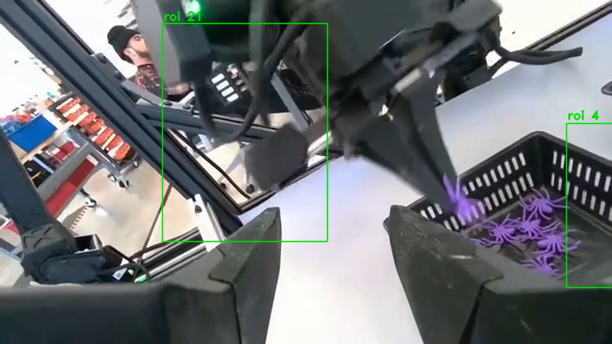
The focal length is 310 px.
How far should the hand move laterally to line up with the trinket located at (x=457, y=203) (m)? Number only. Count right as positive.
0.088
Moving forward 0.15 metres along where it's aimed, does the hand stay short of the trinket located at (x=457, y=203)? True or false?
False.
